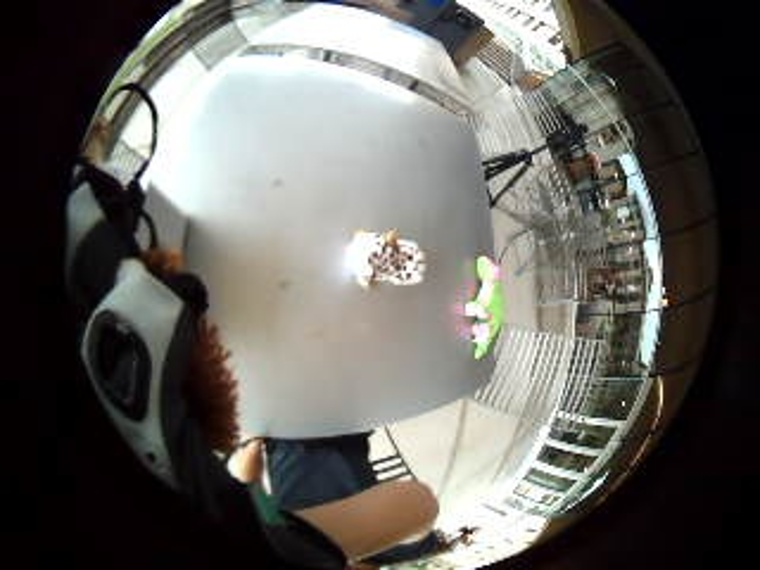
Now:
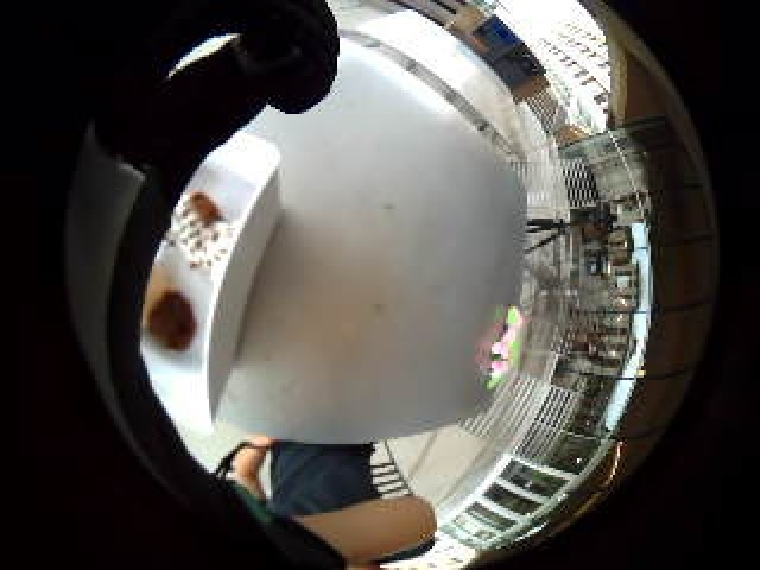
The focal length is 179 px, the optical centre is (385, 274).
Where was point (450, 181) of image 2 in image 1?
[376, 134]
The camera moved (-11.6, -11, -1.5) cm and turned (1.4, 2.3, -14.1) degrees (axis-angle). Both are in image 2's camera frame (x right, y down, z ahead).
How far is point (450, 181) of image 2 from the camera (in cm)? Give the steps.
In image 1: (376, 134)
Lens distortion: too large to triangulate
Estimated depth ≈ 41.3 cm
